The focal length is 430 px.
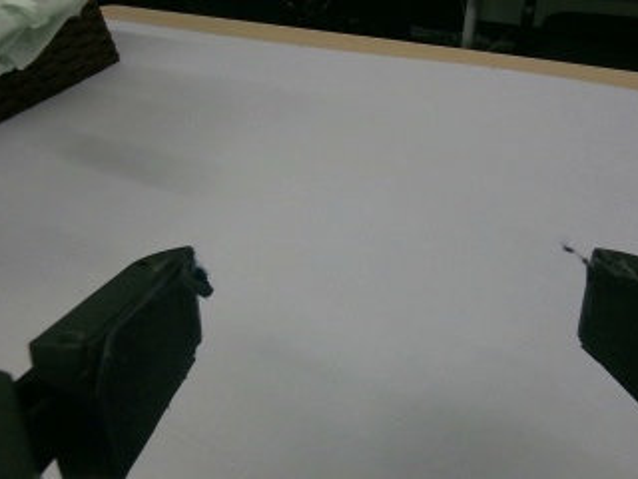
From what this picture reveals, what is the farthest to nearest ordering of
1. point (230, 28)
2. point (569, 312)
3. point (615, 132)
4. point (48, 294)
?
point (230, 28), point (615, 132), point (48, 294), point (569, 312)

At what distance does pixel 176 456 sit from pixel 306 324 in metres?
0.08

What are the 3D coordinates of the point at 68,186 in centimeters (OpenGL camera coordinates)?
(-17.4, 3.7, -31.5)

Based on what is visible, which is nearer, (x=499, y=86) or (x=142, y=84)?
(x=499, y=86)

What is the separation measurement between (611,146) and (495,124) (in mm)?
82

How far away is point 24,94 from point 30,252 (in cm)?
20.4

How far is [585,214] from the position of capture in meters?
0.25

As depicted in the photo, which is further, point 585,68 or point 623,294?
point 585,68

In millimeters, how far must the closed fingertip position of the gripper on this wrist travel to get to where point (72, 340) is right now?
72

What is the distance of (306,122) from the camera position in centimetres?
34.9

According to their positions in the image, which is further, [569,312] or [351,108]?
[351,108]

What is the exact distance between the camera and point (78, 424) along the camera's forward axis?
2.45 inches

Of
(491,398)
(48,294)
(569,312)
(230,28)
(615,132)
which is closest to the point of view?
(491,398)

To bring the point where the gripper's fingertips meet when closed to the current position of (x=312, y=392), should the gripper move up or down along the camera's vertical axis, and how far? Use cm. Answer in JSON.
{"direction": "down", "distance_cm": 6.0}

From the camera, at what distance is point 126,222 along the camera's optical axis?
0.926ft

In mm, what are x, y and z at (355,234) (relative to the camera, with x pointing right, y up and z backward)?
(22, 3, -256)

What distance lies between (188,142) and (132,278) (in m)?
0.28

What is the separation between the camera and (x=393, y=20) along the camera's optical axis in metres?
1.67

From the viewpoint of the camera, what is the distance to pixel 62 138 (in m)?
0.36

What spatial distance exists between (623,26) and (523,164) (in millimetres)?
1011

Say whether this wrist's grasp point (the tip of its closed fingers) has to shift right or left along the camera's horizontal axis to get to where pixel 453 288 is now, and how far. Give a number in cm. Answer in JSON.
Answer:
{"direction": "right", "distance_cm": 5.3}

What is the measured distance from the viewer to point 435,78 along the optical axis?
0.38 metres

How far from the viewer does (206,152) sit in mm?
331

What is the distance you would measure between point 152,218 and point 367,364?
16.9 centimetres

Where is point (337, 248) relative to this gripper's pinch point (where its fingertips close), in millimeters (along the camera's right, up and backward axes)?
(-6, 1, -138)

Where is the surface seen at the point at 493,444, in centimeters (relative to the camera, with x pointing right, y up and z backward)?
(6.9, -8.1, -16.7)

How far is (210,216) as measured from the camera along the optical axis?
0.28 meters
